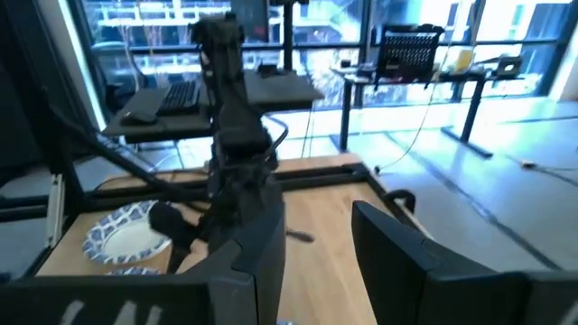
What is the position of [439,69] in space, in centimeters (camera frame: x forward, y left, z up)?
(244.1, -121.5, 78.5)

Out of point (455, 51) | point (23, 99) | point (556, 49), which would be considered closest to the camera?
point (23, 99)

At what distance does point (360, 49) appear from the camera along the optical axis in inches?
144.30

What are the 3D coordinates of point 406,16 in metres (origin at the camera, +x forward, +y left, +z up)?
(3.639, -1.406, 1.827)

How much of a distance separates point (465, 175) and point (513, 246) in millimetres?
863

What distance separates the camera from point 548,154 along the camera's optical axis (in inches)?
112.97

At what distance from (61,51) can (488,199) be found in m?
3.98

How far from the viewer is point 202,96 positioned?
1208 millimetres

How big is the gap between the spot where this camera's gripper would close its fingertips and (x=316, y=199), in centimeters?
63.7

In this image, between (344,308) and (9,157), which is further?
(9,157)

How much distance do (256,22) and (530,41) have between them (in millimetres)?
4799

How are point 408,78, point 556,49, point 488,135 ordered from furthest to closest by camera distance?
point 556,49
point 488,135
point 408,78

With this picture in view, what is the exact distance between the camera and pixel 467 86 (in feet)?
13.50

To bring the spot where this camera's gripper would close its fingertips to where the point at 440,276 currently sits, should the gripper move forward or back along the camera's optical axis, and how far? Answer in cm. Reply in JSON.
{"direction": "back", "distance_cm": 5.4}

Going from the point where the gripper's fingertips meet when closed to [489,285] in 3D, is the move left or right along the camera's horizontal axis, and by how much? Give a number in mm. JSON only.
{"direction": "right", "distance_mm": 17}

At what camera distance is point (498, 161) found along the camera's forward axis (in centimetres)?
275.7

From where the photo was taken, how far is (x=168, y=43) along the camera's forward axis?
10.513ft

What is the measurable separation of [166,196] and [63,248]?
0.22m

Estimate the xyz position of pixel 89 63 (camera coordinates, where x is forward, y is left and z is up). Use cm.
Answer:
(301.8, 213.4, 103.1)

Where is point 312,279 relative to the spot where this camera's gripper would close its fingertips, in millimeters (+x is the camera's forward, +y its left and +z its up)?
(410, -22, -189)

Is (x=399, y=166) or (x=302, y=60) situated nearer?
(x=399, y=166)

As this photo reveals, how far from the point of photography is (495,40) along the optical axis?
4.04m

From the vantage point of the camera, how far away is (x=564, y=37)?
412.3cm

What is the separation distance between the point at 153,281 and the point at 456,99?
4.83 metres

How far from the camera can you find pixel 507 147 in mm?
3014

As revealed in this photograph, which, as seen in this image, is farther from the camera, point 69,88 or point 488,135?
point 488,135

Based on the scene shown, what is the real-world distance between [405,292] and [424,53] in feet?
8.28
